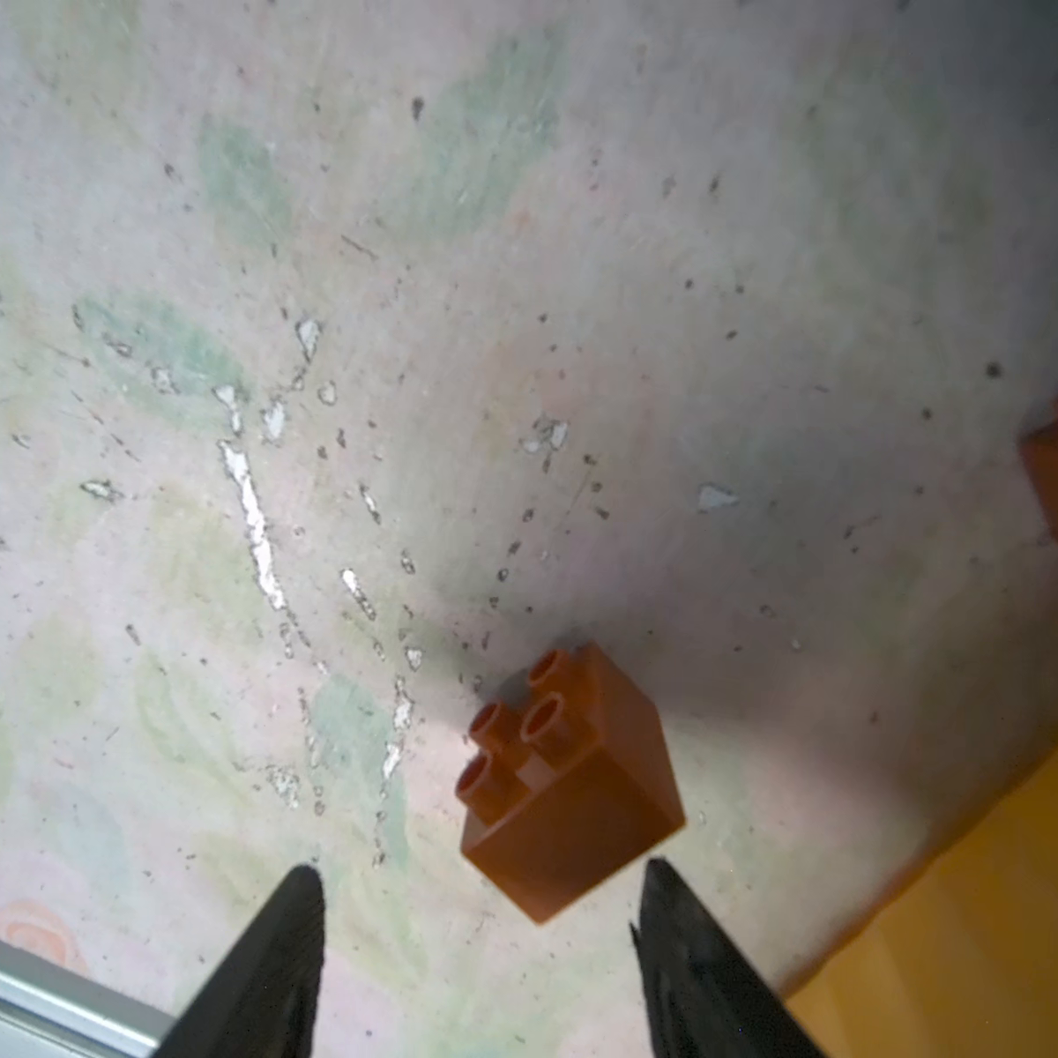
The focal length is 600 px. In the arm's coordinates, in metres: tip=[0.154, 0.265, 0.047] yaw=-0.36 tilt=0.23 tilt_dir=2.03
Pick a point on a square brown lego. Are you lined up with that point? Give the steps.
Square brown lego: at (573, 778)
Spot straight below the gripper: (468, 876)
Error right in the picture ≈ 0.016 m
Error up in the picture ≈ 0.020 m
Picture right, in the arm's axes = (cos(yaw), sin(yaw)) = (cos(-0.36), sin(-0.36)) = (0.936, -0.352)
Picture up, in the arm's axes = (-sin(yaw), cos(yaw)) = (0.352, 0.936)
Move = error right * picture right + error up * picture up = 0.016 * (0.936, -0.352) + 0.020 * (0.352, 0.936) = (0.022, 0.013) m
New position = tip + move = (0.154, 0.265) + (0.022, 0.013) = (0.176, 0.278) m
Length of the move = sqrt(0.022^2 + 0.013^2) = 0.026 m
Lined up (within 0.02 m)? 0.026 >= 0.02, so no
